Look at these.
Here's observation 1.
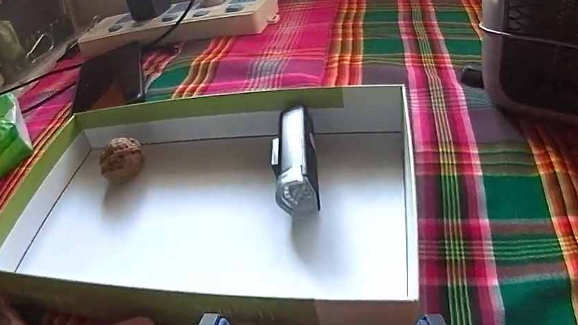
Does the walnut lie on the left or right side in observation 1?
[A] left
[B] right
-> [A]
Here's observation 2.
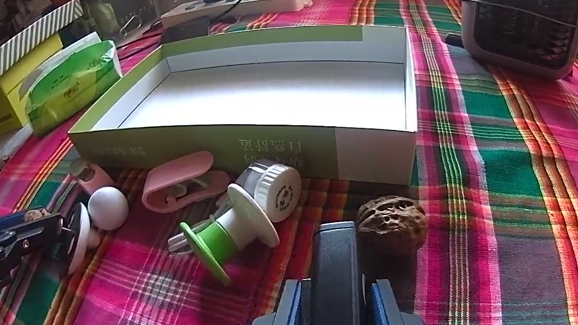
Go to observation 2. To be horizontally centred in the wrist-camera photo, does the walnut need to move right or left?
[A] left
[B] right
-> [A]
